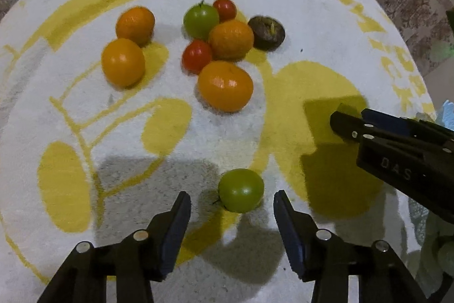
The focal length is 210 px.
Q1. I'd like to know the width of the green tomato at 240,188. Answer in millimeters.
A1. The green tomato at 240,188: about 29 mm.

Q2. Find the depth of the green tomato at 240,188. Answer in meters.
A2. 0.123 m or so.

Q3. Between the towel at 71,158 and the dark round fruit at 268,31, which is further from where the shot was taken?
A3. I'd go with the dark round fruit.

